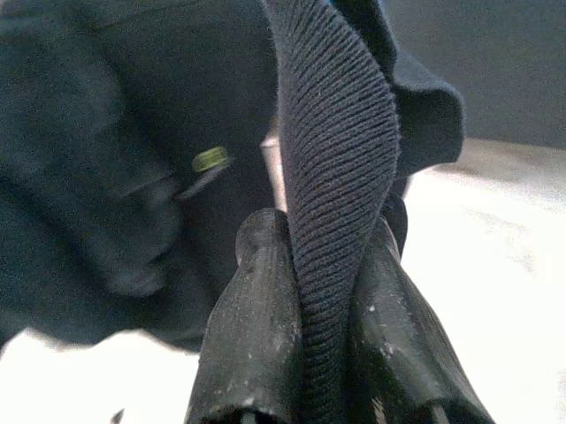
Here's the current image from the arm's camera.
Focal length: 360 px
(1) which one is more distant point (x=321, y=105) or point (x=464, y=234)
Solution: point (x=464, y=234)
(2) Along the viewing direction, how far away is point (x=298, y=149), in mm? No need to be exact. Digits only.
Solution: 64
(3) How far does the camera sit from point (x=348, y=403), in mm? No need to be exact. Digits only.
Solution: 61
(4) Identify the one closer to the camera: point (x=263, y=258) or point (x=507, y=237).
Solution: point (x=263, y=258)
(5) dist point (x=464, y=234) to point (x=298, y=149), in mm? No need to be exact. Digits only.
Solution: 963
